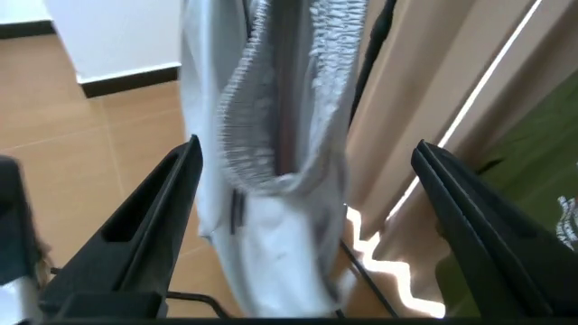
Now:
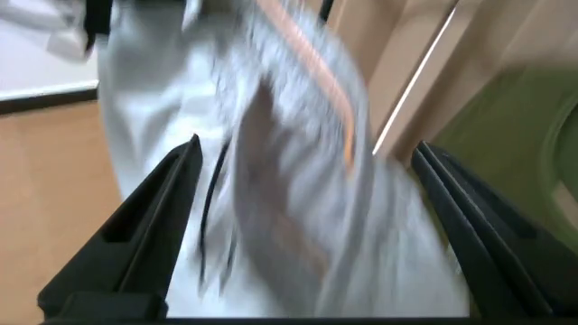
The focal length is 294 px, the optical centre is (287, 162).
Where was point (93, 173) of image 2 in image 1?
[166, 148]
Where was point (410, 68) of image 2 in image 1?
[507, 22]
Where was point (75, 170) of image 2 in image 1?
[151, 145]
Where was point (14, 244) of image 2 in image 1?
[105, 208]
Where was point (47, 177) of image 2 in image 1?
[128, 151]
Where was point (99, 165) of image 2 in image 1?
[171, 141]
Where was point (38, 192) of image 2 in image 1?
[121, 164]
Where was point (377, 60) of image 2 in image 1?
[463, 17]
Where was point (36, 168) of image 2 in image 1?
[120, 142]
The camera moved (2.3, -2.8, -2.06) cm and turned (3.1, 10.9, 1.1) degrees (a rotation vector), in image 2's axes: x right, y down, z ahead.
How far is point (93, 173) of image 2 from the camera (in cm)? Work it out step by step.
Same point in image 1: (166, 148)
Lens distortion: small
Corrected for the turn = (166, 148) rotated by (-3.1, -10.9, -1.1) degrees = (94, 166)
Shift in y = 166 − 173 = -7 px, too small to triangulate
Depth by eye ≈ 124.5 cm
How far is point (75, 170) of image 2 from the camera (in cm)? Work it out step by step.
Same point in image 1: (151, 145)
Lens distortion: small
Corrected for the turn = (151, 145) rotated by (-3.1, -10.9, -1.1) degrees = (76, 163)
Shift in y = 163 − 170 = -7 px, too small to triangulate
Depth by eye ≈ 123.8 cm
